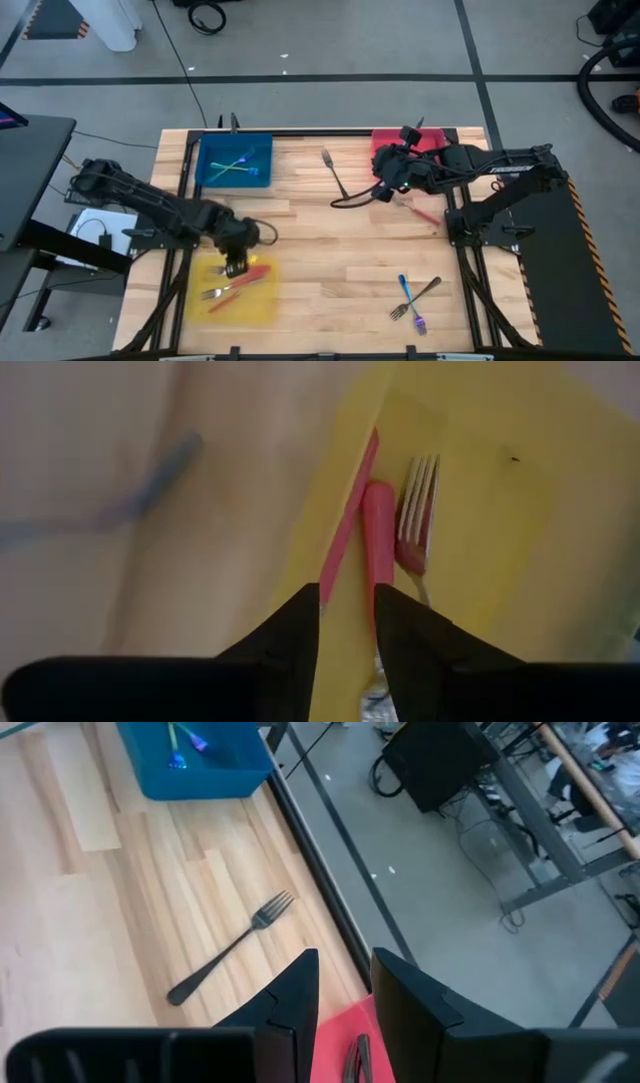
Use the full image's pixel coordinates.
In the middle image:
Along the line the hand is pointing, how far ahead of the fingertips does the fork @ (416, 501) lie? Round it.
9 centimetres forward.
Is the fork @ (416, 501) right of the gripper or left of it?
For the fork @ (416, 501), it's right.
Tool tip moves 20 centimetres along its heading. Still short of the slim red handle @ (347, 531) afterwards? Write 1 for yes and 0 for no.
0
